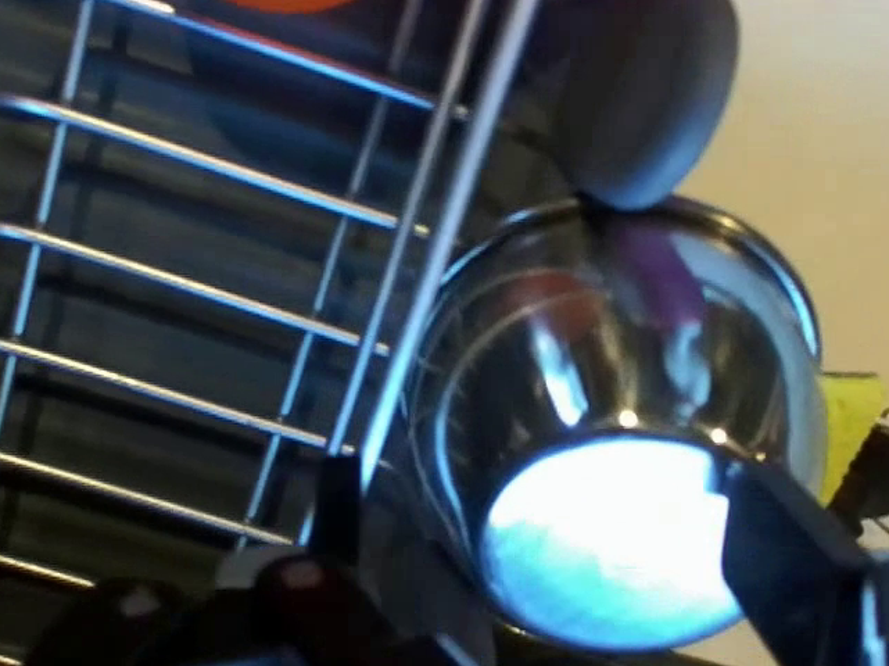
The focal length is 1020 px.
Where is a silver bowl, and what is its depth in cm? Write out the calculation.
Location: (622, 348)
Edges: (408, 430), (825, 420)
Size in pixels = √((825 - 408)² + (430 - 420)²) = 417 px
Physical size ≈ 8.0 cm
Distance = focal length × physical size / size in pixels = 1020 × 8.0 / 417 = 19.6 cm
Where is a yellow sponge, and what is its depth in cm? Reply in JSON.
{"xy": [856, 400], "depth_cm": 37.7}
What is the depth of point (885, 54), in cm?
49.9
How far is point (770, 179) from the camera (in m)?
0.52
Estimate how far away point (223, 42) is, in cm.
26.0
